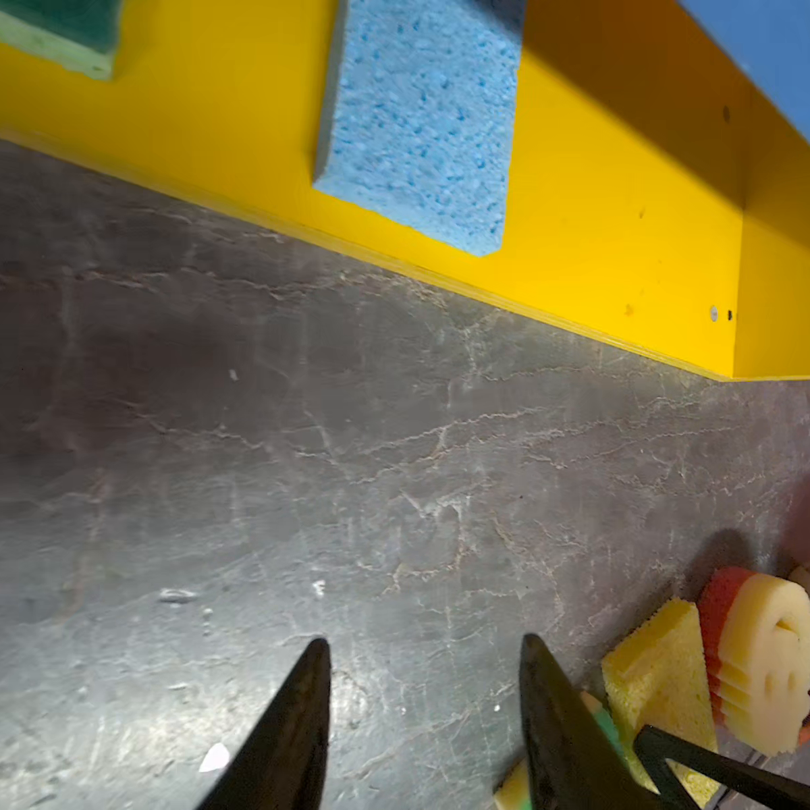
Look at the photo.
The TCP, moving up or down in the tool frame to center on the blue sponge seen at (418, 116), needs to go 100 mm up.
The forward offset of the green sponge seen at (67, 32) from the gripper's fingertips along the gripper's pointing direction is 76 mm.
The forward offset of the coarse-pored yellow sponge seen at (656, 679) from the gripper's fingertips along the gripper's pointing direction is 103 mm.
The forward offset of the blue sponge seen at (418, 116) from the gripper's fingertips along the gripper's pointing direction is 130 mm.
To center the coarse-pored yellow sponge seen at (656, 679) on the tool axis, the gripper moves 134 mm right and 161 mm down.
